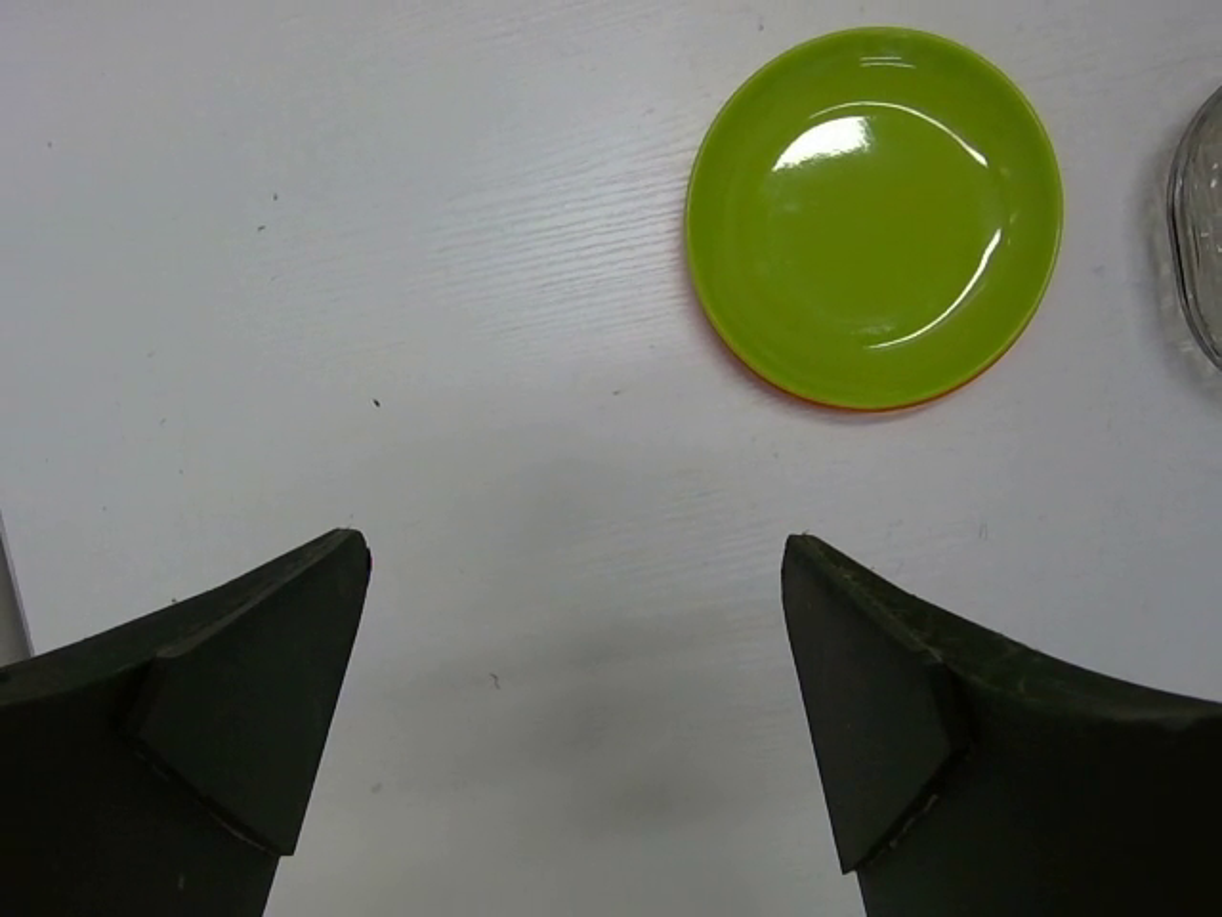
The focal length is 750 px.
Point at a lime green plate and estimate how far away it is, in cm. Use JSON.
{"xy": [875, 190], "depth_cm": 31.6}
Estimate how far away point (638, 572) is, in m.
0.339
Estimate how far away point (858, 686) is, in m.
0.104
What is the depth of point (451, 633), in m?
0.347
